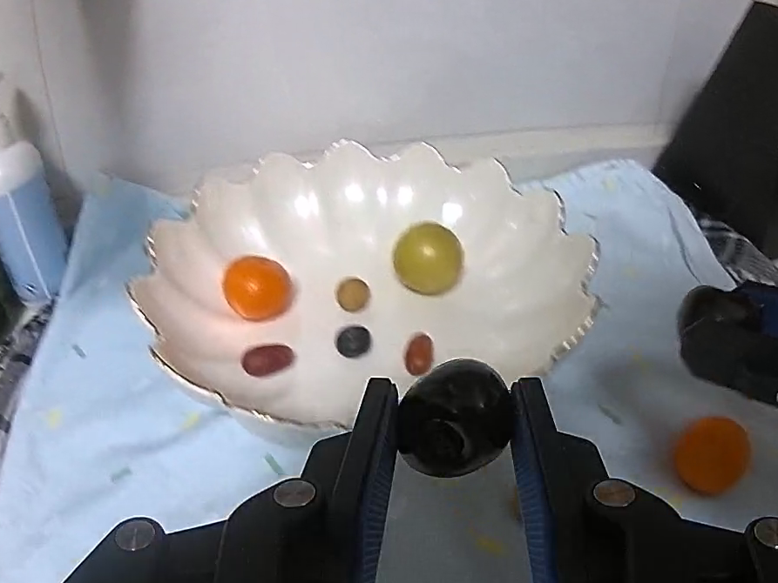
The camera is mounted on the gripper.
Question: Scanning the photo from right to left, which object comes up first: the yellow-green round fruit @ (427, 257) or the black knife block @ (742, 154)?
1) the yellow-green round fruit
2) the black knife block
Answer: 2)

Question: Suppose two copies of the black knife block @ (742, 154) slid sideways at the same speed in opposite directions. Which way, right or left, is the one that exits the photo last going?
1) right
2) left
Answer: 2)

